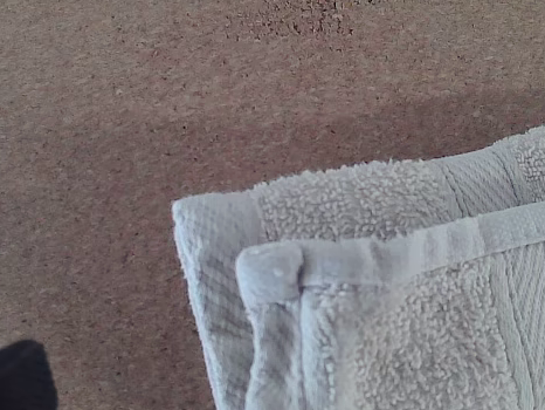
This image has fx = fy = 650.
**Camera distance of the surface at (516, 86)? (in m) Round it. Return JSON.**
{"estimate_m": 0.19}

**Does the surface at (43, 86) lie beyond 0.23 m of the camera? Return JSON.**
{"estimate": false}

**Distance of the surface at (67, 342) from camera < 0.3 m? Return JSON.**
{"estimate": true}

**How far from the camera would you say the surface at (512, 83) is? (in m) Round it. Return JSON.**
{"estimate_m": 0.19}

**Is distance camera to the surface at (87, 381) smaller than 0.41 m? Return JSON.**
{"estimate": true}

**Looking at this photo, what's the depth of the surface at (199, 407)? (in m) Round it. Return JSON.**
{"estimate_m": 0.16}

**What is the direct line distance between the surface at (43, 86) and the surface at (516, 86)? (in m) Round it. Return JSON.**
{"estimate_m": 0.15}

